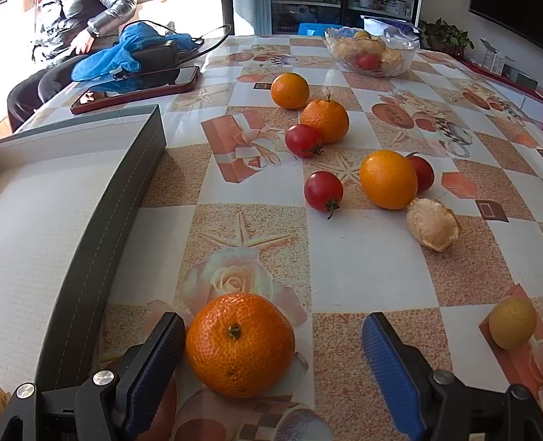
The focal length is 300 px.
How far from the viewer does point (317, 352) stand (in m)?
0.11

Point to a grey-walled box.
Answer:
[122, 222]

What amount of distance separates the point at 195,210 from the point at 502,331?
174 millimetres

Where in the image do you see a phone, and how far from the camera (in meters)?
(136, 90), 0.297 meters

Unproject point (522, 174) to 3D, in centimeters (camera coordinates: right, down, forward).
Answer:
(24.2, -5.0, 20.7)

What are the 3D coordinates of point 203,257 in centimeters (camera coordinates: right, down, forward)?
(-3.4, 1.8, 14.4)

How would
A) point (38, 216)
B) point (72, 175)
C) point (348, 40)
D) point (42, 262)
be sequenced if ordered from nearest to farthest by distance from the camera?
point (42, 262)
point (38, 216)
point (72, 175)
point (348, 40)

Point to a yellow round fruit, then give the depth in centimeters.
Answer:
[512,323], 9.5 centimeters

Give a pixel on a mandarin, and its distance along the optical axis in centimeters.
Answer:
(240, 345), 8.7 centimeters

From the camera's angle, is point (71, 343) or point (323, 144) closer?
point (71, 343)

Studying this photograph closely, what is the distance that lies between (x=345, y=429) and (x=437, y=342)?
5.8 centimetres

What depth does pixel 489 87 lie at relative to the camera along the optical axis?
0.37m

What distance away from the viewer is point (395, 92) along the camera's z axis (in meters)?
0.30

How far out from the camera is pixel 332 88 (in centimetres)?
29.6

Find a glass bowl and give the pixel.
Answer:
(372, 51)

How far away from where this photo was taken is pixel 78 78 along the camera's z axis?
0.35 meters

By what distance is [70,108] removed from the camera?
28.5cm

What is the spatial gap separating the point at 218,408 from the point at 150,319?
51mm

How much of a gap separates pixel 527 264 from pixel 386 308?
116 mm

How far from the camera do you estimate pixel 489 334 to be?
4.33 inches

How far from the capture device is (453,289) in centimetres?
12.9

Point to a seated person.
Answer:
(74,11)

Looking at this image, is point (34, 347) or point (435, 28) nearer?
point (34, 347)
